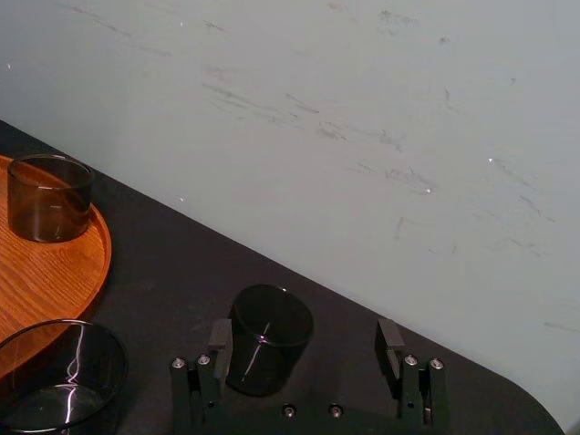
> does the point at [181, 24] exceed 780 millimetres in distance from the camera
No
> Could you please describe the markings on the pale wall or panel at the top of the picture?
It has scattered dark scuffs and scratches, along with a few small bright specks.
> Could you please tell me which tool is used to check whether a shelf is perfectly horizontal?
A spirit level
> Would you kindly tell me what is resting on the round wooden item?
A see-through glass cup
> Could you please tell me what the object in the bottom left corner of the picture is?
A clear glass container
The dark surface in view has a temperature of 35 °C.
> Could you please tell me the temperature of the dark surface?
35 °C
